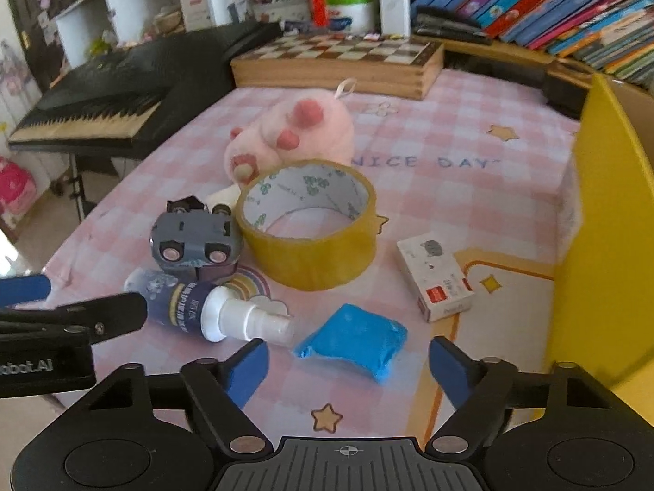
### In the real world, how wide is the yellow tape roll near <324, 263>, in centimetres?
About 8.2 cm

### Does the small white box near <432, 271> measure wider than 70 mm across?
No

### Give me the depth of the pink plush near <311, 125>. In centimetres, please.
About 23.3 cm

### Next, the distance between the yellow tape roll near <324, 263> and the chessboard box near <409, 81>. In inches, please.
About 10.9 in

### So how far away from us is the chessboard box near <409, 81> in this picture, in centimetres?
About 36.1 cm

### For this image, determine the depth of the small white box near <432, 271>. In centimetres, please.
About 19.9 cm

